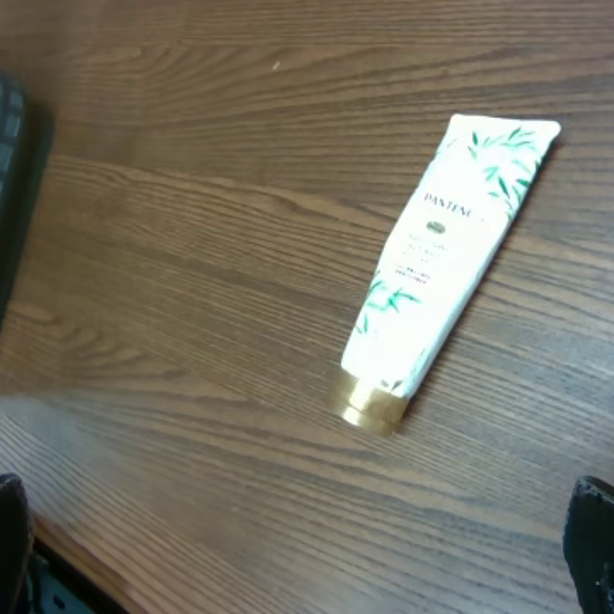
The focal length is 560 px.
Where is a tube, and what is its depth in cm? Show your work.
Pixel: (461, 210)
Endpoints: (348, 421), (508, 120)
Size in the image = sqrt((508 - 348)^2 + (421 - 120)^2) = 341 px
Real size ≈ 21.4 cm
Distance = focal length * real size / size in the image = 560 * 21.4 / 341 = 35.1 cm
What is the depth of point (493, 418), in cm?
33.5
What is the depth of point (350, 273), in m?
0.40
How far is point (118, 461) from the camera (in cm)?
48.7
